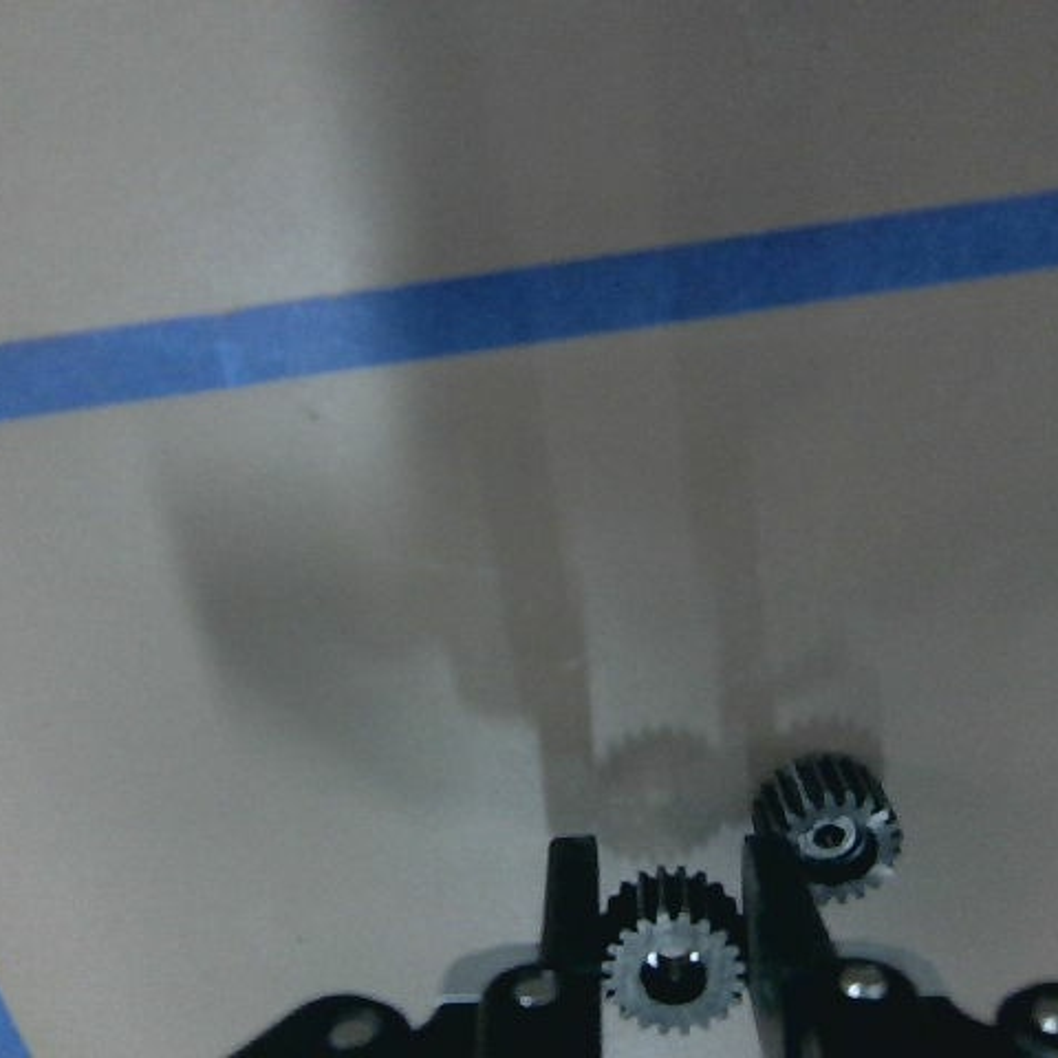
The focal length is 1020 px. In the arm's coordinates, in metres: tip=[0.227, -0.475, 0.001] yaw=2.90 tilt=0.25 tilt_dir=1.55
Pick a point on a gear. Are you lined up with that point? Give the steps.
Gear: at (827, 803)
Going straight down, the gripper lands at: (669, 899)
Offset right in the image ≈ 0.024 m
Offset up in the image ≈ 0.017 m
Image right, in the arm's axes = (cos(yaw), sin(yaw)) = (cos(2.90), sin(2.90)) = (-0.971, 0.239)
Image up, in the arm's axes = (-sin(yaw), cos(yaw)) = (-0.239, -0.971)
Move = offset right × image right + offset up × image up = 0.024 × (-0.971, 0.239) + 0.017 × (-0.239, -0.971) = (-0.027, -0.011) m
Goal = tip + move = (0.227, -0.475) + (-0.027, -0.011) = (0.200, -0.486) m
Length of the move = √((-0.027)² + (-0.011)²) = 0.029 m
Lined up (within 0.02 m)? 0.029 ≥ 0.02, so no
